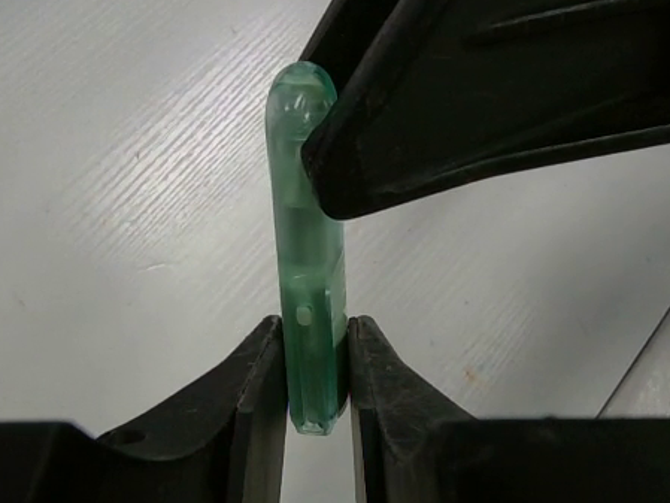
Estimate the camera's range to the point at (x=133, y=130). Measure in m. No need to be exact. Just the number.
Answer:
0.30
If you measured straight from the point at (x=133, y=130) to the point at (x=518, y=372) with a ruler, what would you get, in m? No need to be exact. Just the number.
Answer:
0.24
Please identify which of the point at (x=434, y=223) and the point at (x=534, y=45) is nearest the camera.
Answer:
point at (x=534, y=45)
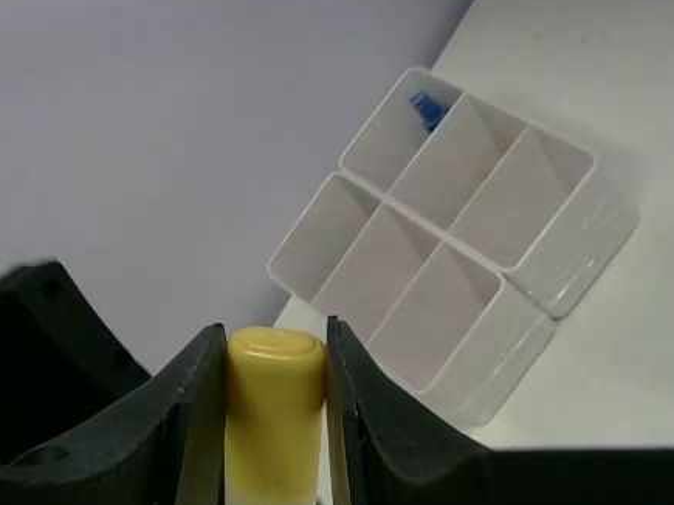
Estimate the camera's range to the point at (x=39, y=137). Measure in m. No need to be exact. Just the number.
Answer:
0.53
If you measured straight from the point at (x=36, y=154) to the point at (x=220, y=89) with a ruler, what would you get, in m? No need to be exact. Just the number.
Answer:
0.18
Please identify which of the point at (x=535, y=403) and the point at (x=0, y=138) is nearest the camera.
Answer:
point at (x=535, y=403)
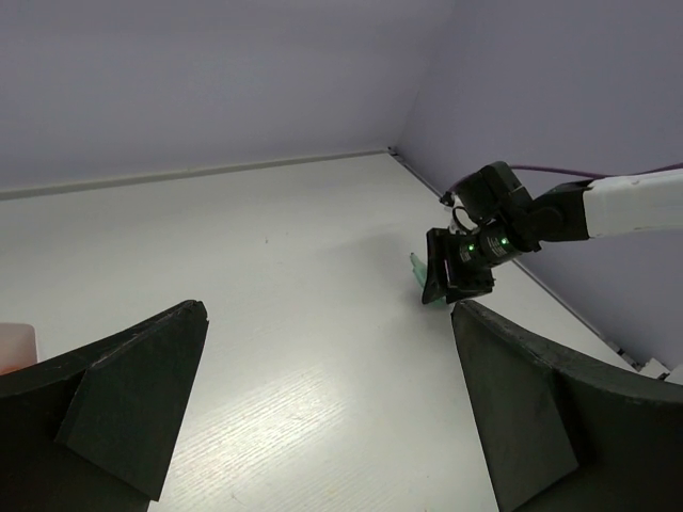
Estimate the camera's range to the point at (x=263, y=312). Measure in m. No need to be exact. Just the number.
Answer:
0.57
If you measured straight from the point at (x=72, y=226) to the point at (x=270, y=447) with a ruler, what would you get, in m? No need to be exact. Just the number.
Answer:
0.41
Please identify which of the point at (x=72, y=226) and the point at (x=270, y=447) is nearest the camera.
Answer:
point at (x=270, y=447)
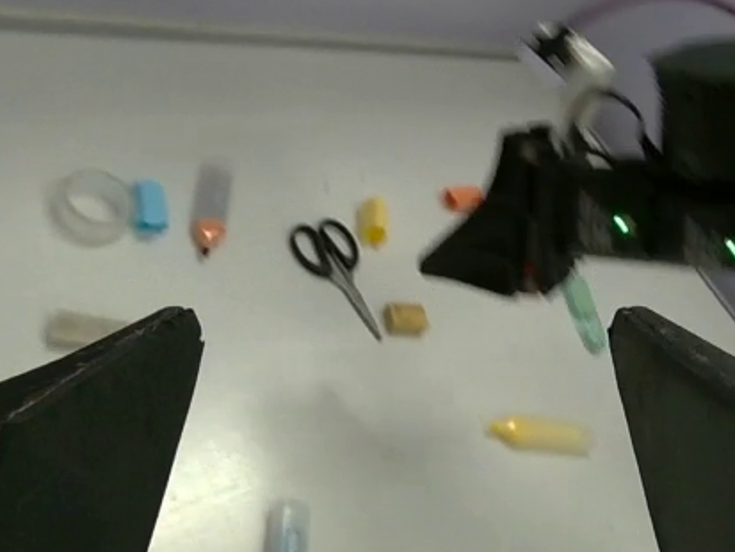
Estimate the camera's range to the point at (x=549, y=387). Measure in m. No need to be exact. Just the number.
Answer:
0.60
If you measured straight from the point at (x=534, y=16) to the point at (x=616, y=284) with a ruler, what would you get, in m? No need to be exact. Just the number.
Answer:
0.41
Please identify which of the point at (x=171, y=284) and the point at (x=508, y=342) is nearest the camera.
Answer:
point at (x=171, y=284)
